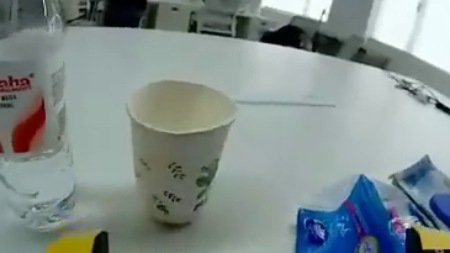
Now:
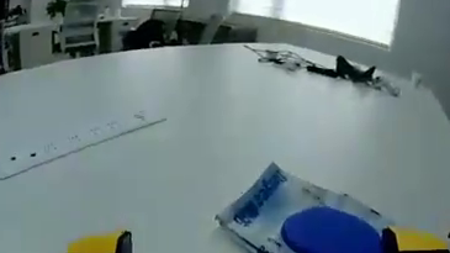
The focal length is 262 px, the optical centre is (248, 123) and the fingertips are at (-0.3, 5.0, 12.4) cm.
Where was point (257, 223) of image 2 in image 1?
[415, 190]
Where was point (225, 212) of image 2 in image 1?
[399, 174]
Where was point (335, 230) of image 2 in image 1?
out of view
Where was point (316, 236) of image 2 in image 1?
out of view
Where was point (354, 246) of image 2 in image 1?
out of view
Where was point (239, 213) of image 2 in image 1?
[406, 178]
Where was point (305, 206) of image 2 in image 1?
[445, 191]
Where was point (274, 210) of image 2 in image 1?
[426, 186]
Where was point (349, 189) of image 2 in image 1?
out of view
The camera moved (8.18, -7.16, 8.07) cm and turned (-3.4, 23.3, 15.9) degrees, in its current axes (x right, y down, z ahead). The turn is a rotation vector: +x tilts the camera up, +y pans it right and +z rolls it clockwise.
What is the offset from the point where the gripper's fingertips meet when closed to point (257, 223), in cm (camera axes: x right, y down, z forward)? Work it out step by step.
In image 1: (415, 190)
Lens distortion: large, but it mostly cancels out here
Without the rotation = (415, 190) rotated by (3.4, -23.3, -15.9) degrees = (298, 138)
Shift in y = 138 - 223 = -85 px
Pixels from centre = 138 - 123 = 15 px
Depth = (focal length · move down - pixels from centre · move ahead) / shift = (262 · (-7.16) - 15 · 8.07) / (-85) = (-1875.92 - 121.05) / (-85) = -1996.97 / (-85) = 23.5 cm
Right of the camera ≈ 0.8 cm
Down from the camera ≈ 9.5 cm
Offset = (right, down, depth) - fingertips = (0.8, 9.5, 23.5) - (-0.3, 5.0, 12.4) = (1.1, 4.5, 11.1) cm
Between the fingers? no
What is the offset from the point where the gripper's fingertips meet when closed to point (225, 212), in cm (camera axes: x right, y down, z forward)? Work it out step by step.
In image 1: (399, 174)
Lens distortion: large, but it mostly cancels out here
Without the rotation = (399, 174) rotated by (3.4, -23.3, -15.9) degrees = (284, 129)
Shift in y = 129 - 212 = -83 px
Pixels from centre = 129 - 123 = 6 px
Depth = (focal length · move down - pixels from centre · move ahead) / shift = (262 · (-7.16) - 6 · 8.07) / (-83) = (-1875.92 - 48.42) / (-83) = -1924.34 / (-83) = 23.2 cm
Right of the camera ≈ -2.2 cm
Down from the camera ≈ 8.3 cm
Offset = (right, down, depth) - fingertips = (-2.2, 8.3, 23.2) - (-0.3, 5.0, 12.4) = (-1.9, 3.3, 10.8) cm
Between the fingers? no
